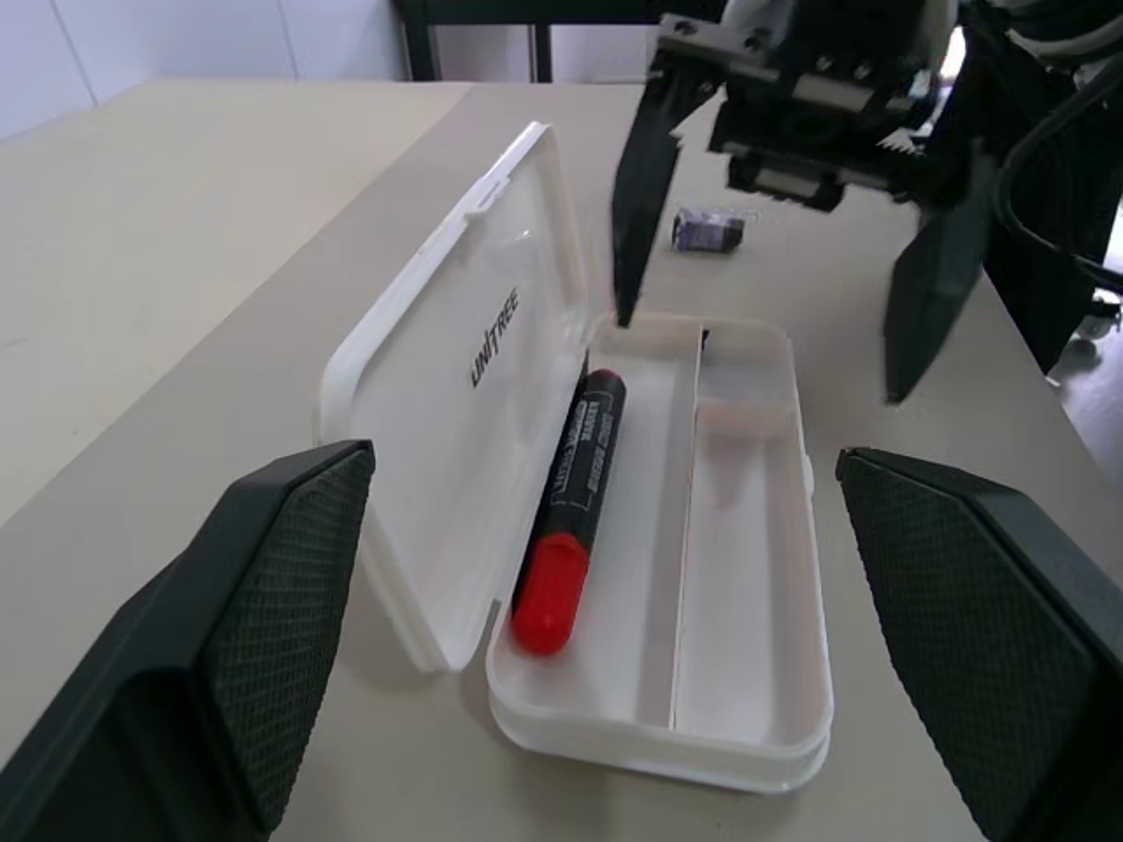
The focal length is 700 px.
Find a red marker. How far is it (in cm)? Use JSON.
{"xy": [548, 600], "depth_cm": 18.6}
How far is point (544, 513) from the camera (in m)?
0.212
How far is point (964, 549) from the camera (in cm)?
7.2
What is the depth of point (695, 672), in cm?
18.5
